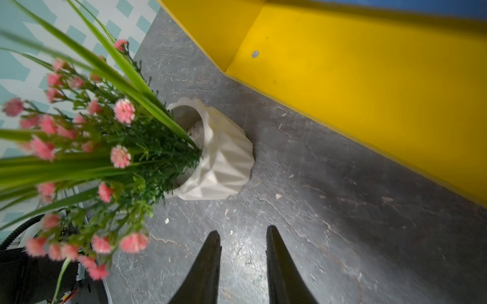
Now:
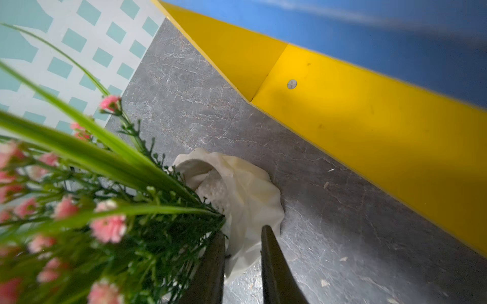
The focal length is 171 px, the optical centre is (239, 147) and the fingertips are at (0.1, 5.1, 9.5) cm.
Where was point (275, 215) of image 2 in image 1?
[245, 156]
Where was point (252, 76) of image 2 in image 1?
[224, 50]
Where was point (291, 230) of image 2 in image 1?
[256, 164]
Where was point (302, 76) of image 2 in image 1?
[263, 46]
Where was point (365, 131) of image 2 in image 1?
[304, 81]
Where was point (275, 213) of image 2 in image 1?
[245, 155]
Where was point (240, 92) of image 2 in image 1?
[217, 65]
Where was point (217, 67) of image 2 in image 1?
[198, 42]
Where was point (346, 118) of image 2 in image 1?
[292, 73]
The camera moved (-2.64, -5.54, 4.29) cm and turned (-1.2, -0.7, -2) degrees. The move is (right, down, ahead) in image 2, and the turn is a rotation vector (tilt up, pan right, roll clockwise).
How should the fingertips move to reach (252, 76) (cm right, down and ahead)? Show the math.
Match in image 1: (224, 50)
Lens distortion: small, but non-square pixels can throw off triangulation
Depth ≈ 17.5 cm
Right of the camera ≈ 1.4 cm
Down from the camera ≈ -6.7 cm
Offset = (right, down, depth) − fingertips = (1.4, -6.7, 17.5) − (0.1, 5.1, 9.5) = (1.3, -11.8, 8.0) cm
Between the fingers? no
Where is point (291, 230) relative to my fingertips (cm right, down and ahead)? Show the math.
Match in image 1: (256, 164)
Lens distortion: small
Corrected for the turn = (256, 164) rotated by (1.2, 0.7, 2) degrees = (258, 161)
Parallax in y = 161 − 230 = -69 px
Pixels from centre = 161 − 147 = 14 px
Depth = (focal length × move down − pixels from centre × move ahead) / parallax = (171 × (-5.54) − 14 × 4.29) / (-69) = (-947.34 − 60.06) / (-69) = -1007.4 / (-69) = 14.6 cm
Right of the camera ≈ 4.5 cm
Down from the camera ≈ 6.6 cm
Offset = (right, down, depth) − fingertips = (4.5, 6.6, 14.6) − (0.1, 5.1, 9.5) = (4.4, 1.5, 5.1) cm
Between the fingers? no
